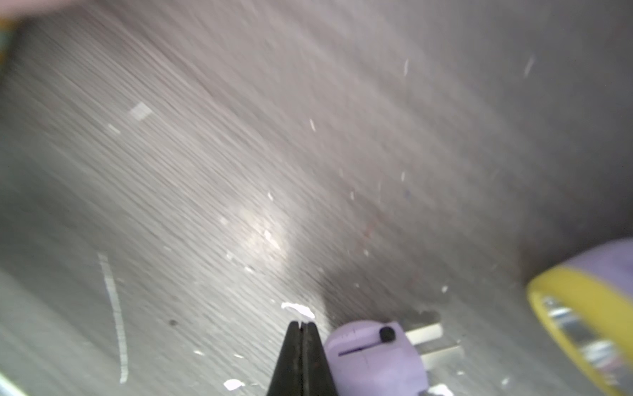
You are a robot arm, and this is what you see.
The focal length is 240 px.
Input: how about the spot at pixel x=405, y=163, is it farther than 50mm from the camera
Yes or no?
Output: yes
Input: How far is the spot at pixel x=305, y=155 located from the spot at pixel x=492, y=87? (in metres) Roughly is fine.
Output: approx. 0.07m
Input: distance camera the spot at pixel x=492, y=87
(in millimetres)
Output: approx. 87mm
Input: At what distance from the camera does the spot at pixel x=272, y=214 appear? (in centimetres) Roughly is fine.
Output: approx. 11cm
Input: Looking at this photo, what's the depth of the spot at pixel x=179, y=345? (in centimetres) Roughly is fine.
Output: approx. 13cm
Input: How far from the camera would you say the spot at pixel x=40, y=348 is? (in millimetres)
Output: approx. 145mm
